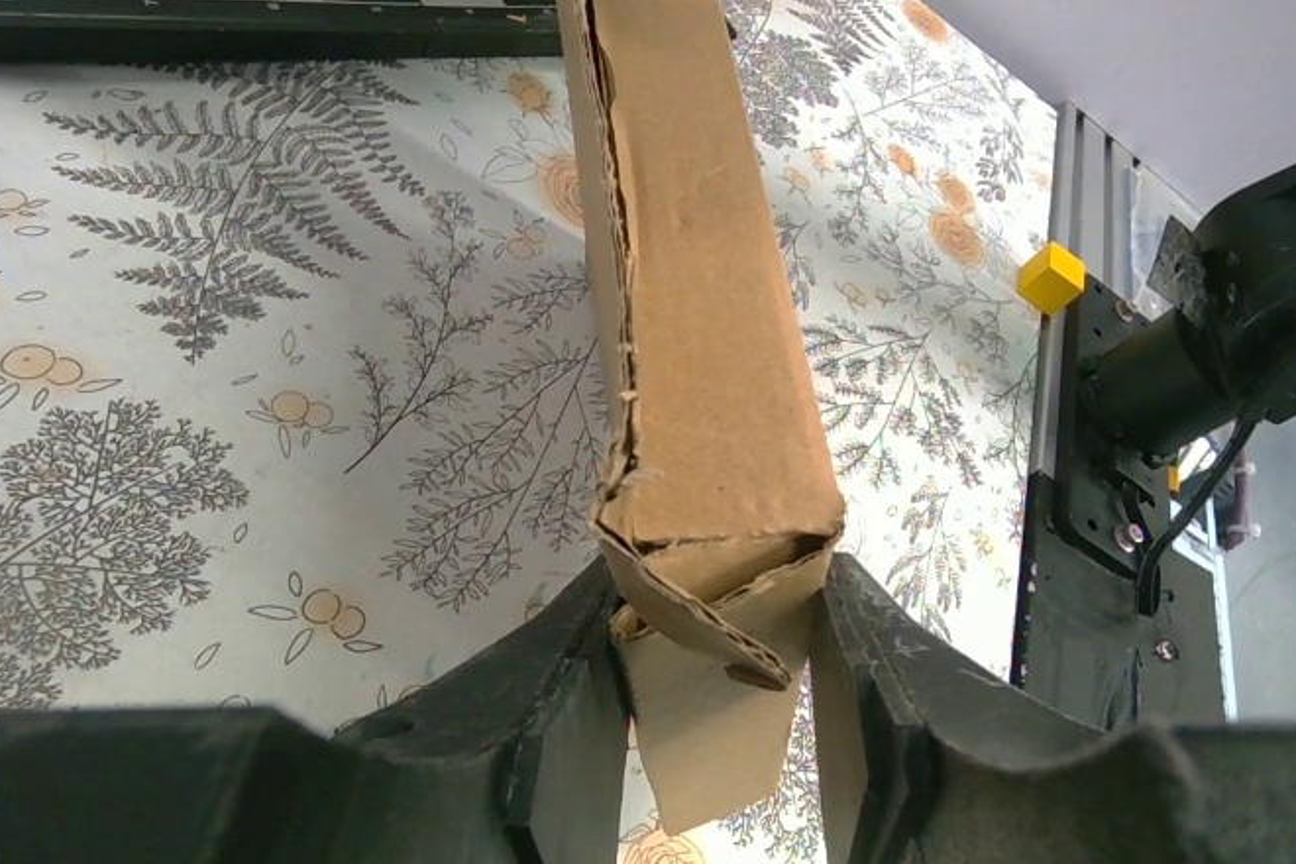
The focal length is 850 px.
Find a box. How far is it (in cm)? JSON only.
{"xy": [721, 509], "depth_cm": 11.2}
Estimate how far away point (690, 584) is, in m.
0.114
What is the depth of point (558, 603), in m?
0.111
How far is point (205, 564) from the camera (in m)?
0.212
